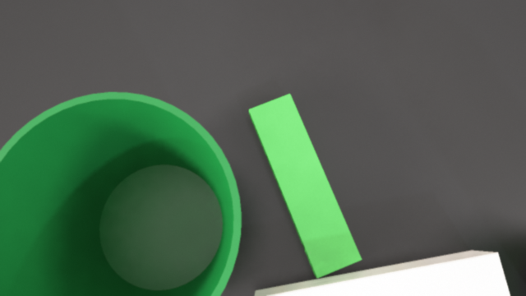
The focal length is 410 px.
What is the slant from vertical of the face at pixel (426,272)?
89°
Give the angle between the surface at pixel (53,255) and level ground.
81°
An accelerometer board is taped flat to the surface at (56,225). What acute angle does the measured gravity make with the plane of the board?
9°
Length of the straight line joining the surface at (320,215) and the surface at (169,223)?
10.0 cm
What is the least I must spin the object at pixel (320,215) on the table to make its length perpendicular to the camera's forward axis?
68°
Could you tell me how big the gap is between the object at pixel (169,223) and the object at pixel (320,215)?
3.6 cm
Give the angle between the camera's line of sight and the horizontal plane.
78°
